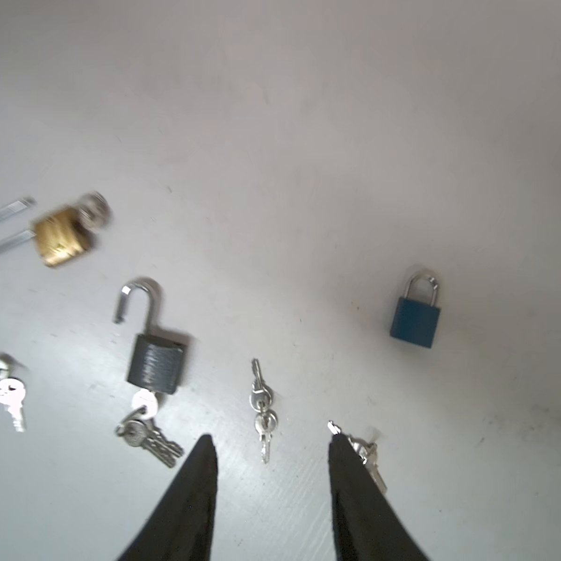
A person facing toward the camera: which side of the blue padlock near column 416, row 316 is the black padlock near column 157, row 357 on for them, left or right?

right

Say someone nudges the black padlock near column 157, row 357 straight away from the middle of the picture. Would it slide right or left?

left

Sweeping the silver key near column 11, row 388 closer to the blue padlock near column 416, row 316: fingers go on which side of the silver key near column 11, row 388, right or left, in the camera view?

left

